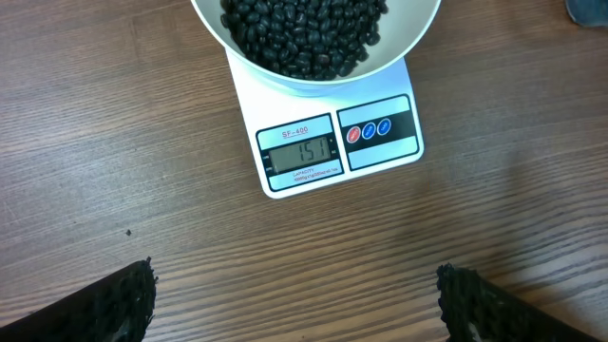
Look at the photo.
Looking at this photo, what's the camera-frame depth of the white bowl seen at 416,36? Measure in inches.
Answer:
8
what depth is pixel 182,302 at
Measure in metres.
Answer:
0.28
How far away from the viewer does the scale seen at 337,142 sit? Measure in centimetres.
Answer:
27
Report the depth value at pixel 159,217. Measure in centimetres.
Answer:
28
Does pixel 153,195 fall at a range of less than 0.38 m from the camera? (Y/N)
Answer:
Y.
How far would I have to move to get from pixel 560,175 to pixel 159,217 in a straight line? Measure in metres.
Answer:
0.40
